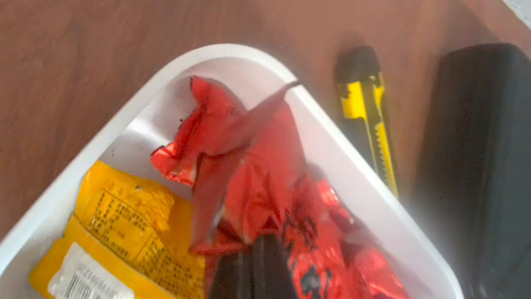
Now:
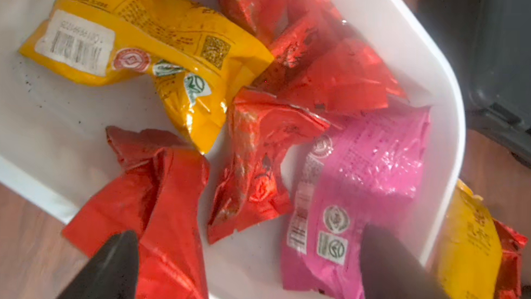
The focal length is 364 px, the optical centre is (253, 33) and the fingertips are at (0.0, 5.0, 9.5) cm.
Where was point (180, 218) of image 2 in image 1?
out of view
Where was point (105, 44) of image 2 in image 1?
out of view
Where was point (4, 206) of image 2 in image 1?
out of view
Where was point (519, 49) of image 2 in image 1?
[518, 238]
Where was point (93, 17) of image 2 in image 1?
[112, 268]
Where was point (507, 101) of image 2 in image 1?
[508, 297]
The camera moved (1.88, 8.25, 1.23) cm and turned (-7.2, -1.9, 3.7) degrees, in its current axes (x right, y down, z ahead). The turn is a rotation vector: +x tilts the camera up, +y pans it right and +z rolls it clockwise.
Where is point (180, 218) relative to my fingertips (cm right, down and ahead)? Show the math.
In image 1: out of view, so can't triangulate
Depth ≈ 12.5 cm
Right of the camera ≈ -2.5 cm
Down from the camera ≈ 5.9 cm
From the fingertips = (right, down, depth) - fingertips = (-2.5, 5.9, 12.5) - (0.0, 5.0, 9.5) = (-2.5, 0.9, 3.0) cm
If I closed now, would that point be between the fingertips? no
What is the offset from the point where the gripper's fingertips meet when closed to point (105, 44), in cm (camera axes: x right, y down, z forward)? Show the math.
In image 1: out of view, so can't triangulate
Depth ≈ 14.9 cm
Right of the camera = (x - centre x) × depth / focal length = (105 - 253) × 14.9 / 364 = -6.1 cm
Down from the camera = (y - centre y) × depth / focal length = (44 - 33) × 14.9 / 364 = 0.5 cm
From the fingertips = (right, down, depth) - fingertips = (-6.1, 0.5, 14.9) - (0.0, 5.0, 9.5) = (-6.1, -4.5, 5.4) cm
If I closed now, would that point be between the fingertips? no
